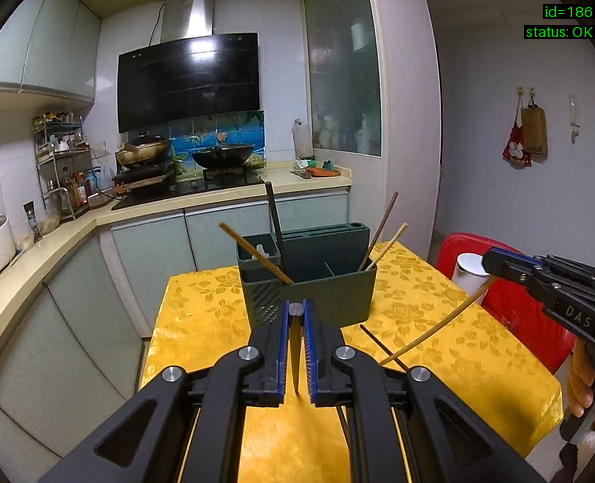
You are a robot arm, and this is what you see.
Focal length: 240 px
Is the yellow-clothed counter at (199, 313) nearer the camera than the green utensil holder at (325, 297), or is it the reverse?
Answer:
The green utensil holder.
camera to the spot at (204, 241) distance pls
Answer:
~100.7 cm.
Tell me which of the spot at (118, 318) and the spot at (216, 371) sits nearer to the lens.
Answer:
The spot at (216, 371).
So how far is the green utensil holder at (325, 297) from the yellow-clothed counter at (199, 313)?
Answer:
~26.1 cm.
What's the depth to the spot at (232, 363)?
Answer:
~7.3 cm.
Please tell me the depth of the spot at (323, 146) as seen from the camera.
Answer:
~135.8 cm.
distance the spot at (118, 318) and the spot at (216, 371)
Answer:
~121.8 cm.
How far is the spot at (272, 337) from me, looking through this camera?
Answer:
~9.1 cm.
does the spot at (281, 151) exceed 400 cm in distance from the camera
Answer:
No.
